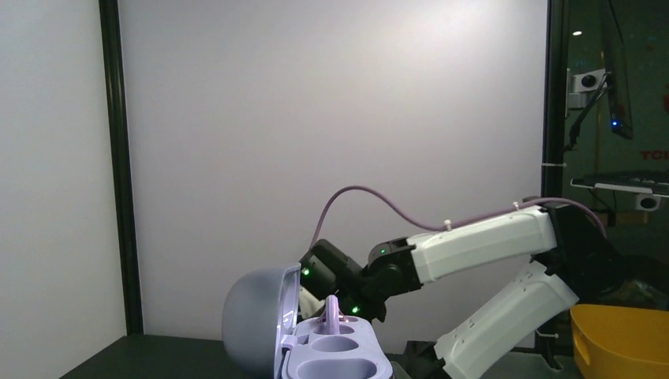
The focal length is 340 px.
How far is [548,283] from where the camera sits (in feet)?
1.403

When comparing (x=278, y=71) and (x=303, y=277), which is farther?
(x=278, y=71)

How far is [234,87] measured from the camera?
80.7 centimetres

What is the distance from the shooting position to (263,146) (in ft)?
2.661

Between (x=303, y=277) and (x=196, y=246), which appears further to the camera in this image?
(x=196, y=246)

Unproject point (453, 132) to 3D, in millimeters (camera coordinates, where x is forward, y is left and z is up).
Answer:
(739, -250, 129)

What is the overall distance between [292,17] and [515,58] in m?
0.488

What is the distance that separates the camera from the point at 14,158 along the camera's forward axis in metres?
0.635

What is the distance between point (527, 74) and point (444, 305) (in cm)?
52.9

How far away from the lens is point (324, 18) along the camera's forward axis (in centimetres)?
75.8

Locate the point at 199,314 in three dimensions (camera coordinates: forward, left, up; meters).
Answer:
(0.879, 0.356, -0.315)

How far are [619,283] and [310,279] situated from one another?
37.9cm

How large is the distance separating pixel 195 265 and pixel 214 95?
428 millimetres

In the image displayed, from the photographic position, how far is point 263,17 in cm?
78.1

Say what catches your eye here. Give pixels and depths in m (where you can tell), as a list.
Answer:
- lid (252,324)
- yellow bin (623,339): 0.677 m

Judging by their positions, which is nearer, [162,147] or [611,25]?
[611,25]

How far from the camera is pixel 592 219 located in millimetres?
421

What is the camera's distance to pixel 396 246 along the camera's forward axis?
46.9 cm
